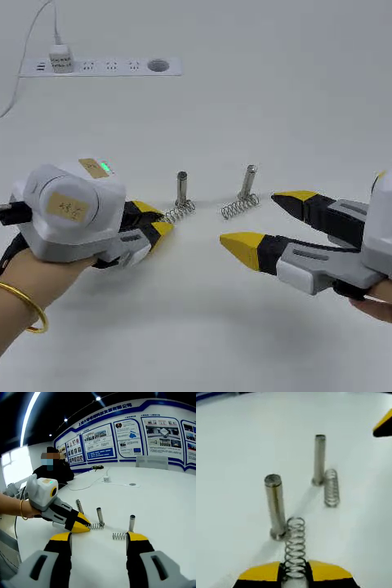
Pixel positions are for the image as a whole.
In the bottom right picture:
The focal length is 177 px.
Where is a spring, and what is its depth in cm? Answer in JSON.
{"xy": [295, 538], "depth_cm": 14.2}
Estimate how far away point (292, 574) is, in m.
0.113
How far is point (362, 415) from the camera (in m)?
0.506
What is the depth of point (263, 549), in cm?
13.5
